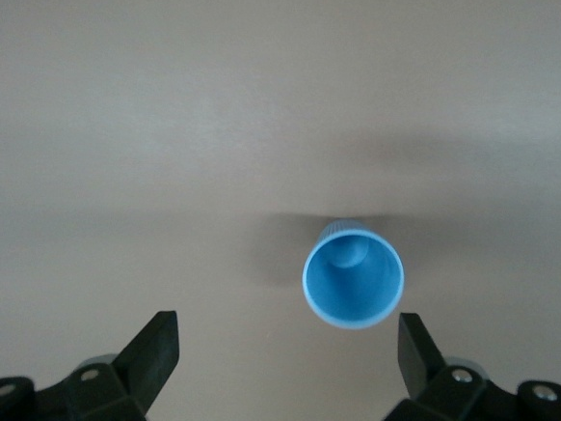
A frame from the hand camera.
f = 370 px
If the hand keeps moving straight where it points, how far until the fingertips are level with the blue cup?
The blue cup is 22.8 centimetres ahead.
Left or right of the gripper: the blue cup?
Right, that's it.
